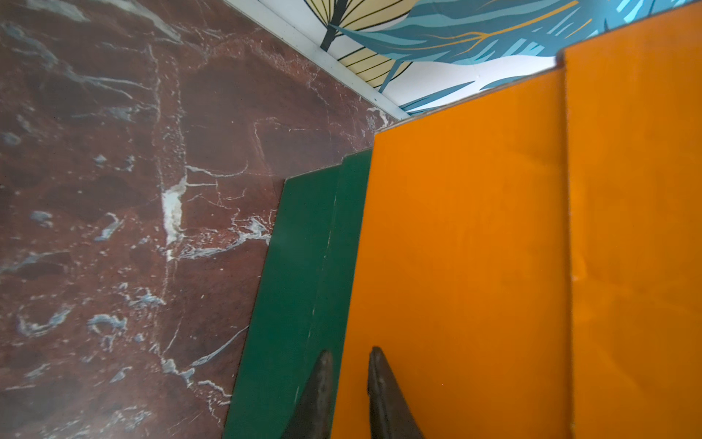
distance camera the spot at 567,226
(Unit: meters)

0.071 metres

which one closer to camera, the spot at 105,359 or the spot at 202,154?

the spot at 105,359

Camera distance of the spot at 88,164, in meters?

0.140 metres

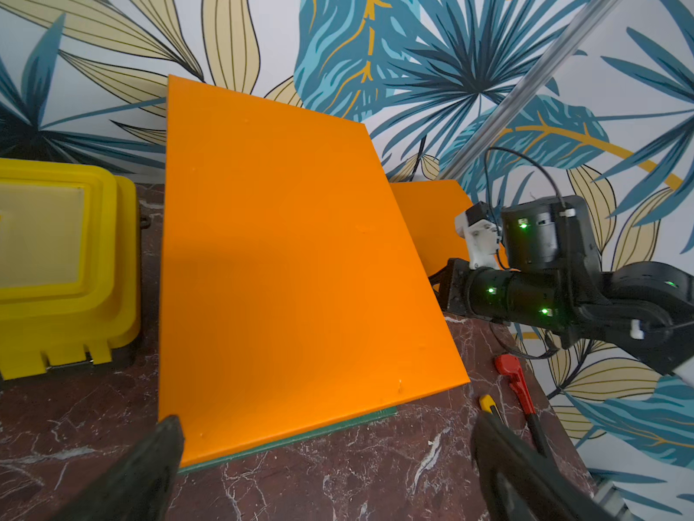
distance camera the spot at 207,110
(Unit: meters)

0.297 metres

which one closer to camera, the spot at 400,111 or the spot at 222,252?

the spot at 222,252

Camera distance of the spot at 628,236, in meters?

0.579 metres

